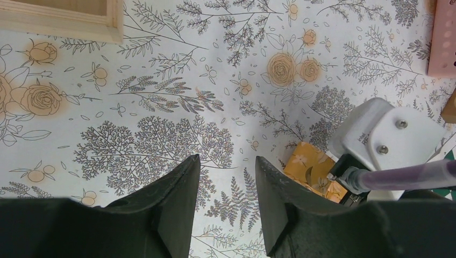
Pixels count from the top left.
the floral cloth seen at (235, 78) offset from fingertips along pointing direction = 13 cm
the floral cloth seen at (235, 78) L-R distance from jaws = 1 cm to the right
